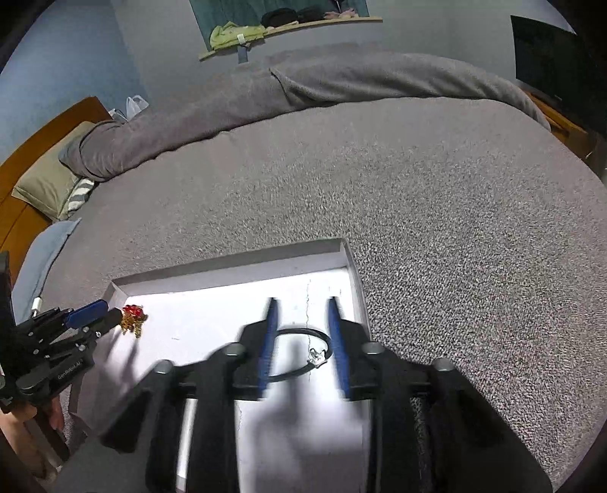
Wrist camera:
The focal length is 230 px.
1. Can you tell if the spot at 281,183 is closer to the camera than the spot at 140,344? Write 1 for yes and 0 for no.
0
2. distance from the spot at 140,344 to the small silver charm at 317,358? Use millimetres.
Approx. 191 mm
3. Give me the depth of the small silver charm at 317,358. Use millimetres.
Approx. 144 mm
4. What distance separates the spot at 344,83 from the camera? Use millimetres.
Approx. 449 mm
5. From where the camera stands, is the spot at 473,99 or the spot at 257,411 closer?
The spot at 257,411
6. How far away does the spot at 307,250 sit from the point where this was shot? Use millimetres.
Approx. 174 mm
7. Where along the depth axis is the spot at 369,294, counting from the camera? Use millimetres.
Approx. 169 mm
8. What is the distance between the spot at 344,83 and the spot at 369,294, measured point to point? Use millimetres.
Approx. 513 mm
